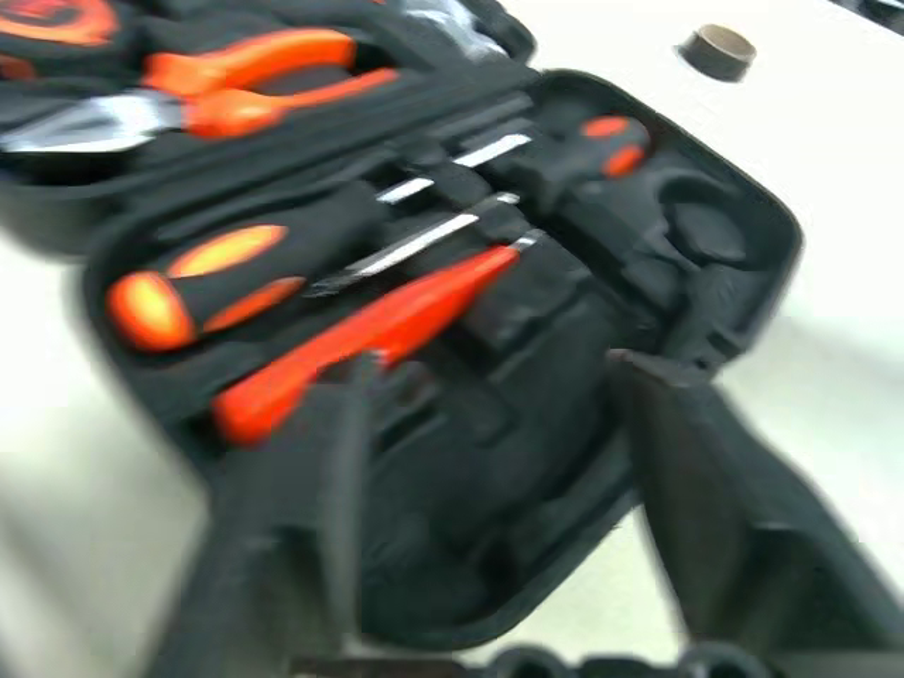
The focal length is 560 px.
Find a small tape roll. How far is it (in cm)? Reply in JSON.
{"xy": [715, 52], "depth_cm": 35.7}
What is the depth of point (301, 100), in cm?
18.5
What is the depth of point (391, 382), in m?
0.14
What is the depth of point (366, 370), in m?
0.10
